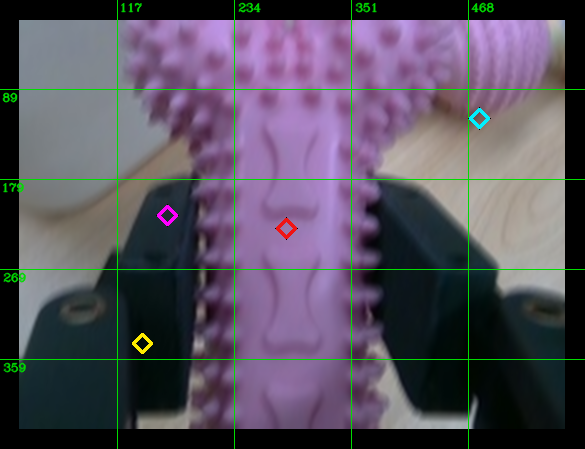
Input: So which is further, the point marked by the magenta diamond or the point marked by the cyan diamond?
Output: It's the point marked by the cyan diamond.
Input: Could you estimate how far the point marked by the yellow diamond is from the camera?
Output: Around 7.4 cm.
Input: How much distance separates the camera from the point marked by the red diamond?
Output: The camera is 7.4 cm from the point marked by the red diamond.
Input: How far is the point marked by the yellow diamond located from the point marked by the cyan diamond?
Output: 25.6 cm
